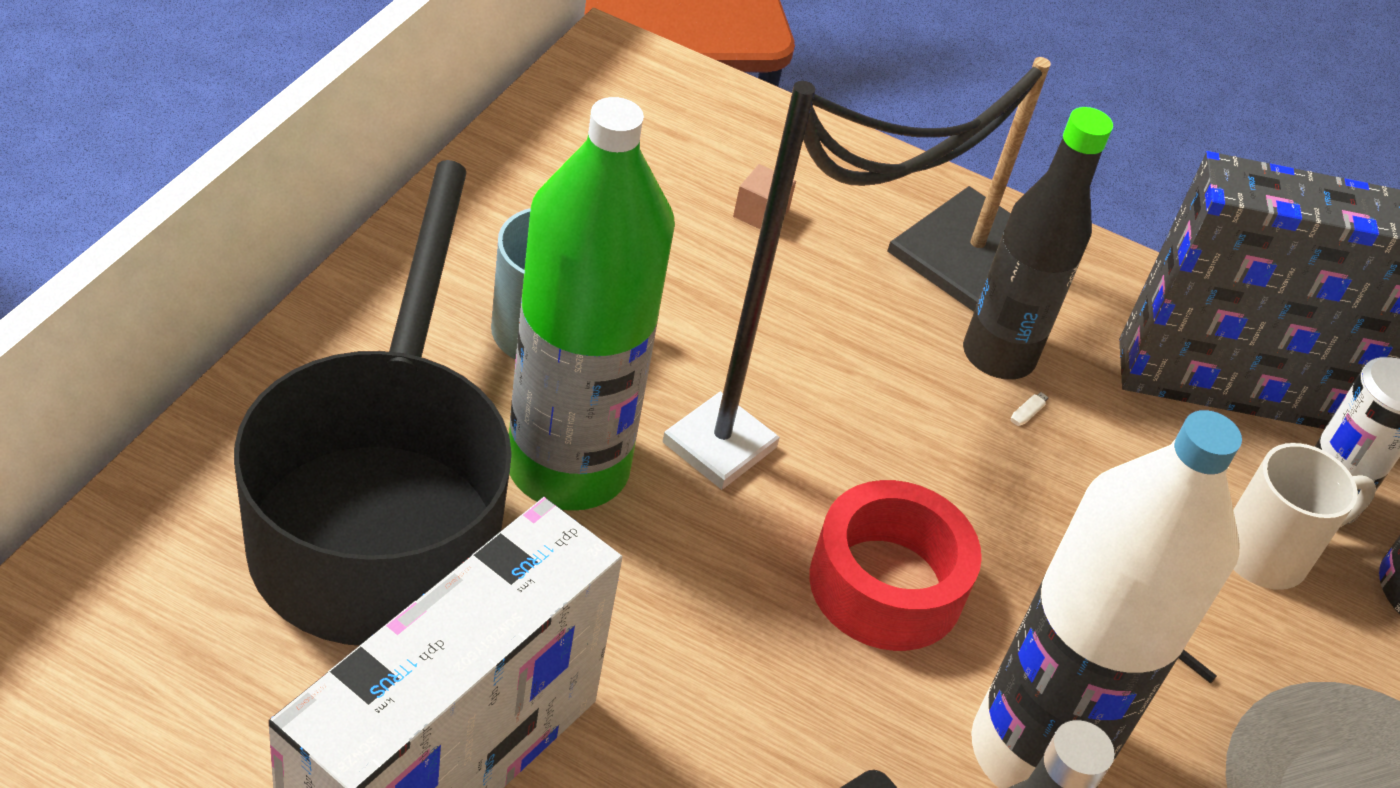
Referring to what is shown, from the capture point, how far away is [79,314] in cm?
106.9

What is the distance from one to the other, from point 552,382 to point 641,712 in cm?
21.6

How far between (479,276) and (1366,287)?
65.5cm

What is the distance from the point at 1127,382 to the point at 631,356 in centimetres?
45.2

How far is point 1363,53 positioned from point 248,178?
258.3 cm

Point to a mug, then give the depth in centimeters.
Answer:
(1286, 528), 118.1 centimeters

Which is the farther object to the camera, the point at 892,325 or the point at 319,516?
the point at 892,325

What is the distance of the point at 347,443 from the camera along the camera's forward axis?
117.9 cm

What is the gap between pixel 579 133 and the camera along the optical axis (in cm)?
145.5

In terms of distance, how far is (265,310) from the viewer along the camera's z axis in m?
1.29

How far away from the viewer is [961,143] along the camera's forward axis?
1237mm

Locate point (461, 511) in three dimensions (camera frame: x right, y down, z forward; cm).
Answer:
(-16.1, 8.0, 116.2)

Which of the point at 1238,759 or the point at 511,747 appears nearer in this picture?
the point at 511,747

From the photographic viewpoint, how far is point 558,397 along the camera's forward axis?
1.10 metres

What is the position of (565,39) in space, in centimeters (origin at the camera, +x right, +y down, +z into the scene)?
(-12.1, -31.8, 154.1)

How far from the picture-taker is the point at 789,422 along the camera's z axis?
1.27 metres

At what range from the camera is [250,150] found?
116.9 centimetres

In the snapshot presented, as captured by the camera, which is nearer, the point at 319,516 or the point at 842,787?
the point at 842,787
